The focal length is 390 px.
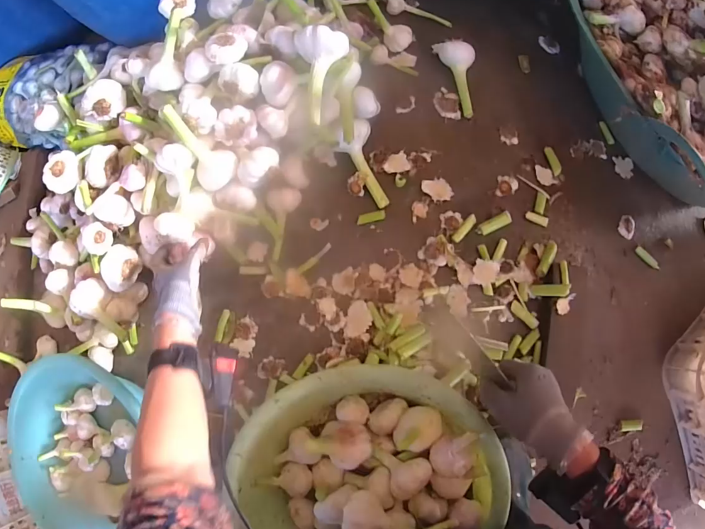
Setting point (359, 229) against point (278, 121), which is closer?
point (278, 121)

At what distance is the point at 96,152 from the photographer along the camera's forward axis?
47.1 cm

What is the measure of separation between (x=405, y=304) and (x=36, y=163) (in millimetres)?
827

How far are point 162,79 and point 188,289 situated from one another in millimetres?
307

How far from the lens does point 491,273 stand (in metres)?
0.52

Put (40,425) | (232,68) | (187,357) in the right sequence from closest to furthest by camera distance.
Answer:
(187,357) → (232,68) → (40,425)

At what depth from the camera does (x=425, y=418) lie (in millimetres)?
439

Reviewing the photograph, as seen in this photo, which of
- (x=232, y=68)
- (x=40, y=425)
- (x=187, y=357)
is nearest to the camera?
(x=187, y=357)

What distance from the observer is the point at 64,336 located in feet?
2.03

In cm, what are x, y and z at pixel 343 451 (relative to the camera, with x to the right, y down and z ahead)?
(-0.4, 22.4, 43.1)

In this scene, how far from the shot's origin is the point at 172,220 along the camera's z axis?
490mm

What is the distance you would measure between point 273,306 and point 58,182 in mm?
398

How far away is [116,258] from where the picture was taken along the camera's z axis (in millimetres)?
498

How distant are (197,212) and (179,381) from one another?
0.849 feet

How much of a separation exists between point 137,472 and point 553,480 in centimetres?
42.1

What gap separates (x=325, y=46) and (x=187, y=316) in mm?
371

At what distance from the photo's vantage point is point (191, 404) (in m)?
0.34

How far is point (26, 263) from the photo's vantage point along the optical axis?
607 mm

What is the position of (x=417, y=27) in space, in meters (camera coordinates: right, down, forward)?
(0.135, -0.428, 0.604)

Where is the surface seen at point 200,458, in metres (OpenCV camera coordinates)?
(-0.129, 0.170, 0.291)

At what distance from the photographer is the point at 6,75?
1.772 feet

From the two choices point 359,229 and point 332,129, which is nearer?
point 332,129

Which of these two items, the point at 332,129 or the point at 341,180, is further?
the point at 341,180
